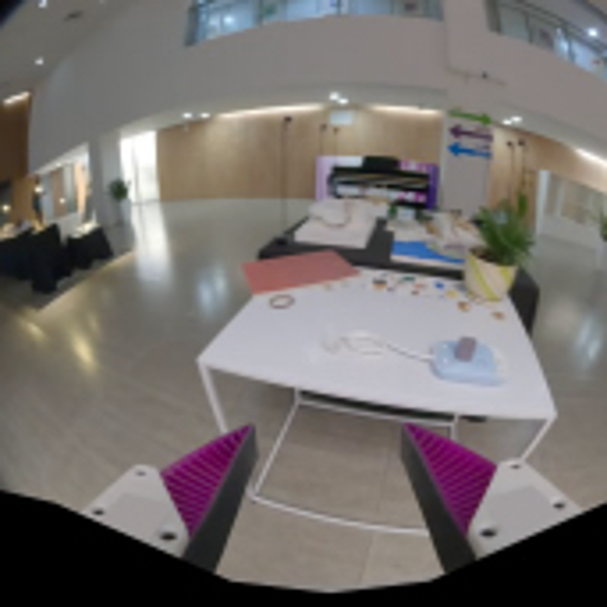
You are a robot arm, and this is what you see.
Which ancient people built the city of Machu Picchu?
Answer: The Inca built Machu Picchu in the 15th century.
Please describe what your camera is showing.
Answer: A white table with a cable, a flat reddish item and a potted plant stands in a spacious indoor hall, with two gripper fingers in the foreground.
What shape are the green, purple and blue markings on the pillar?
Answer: Arrows
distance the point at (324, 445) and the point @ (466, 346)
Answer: 3.2 feet.
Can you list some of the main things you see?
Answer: Tables, potted plants, arrow signs, a cable
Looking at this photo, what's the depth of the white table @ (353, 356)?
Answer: 2.2 feet.
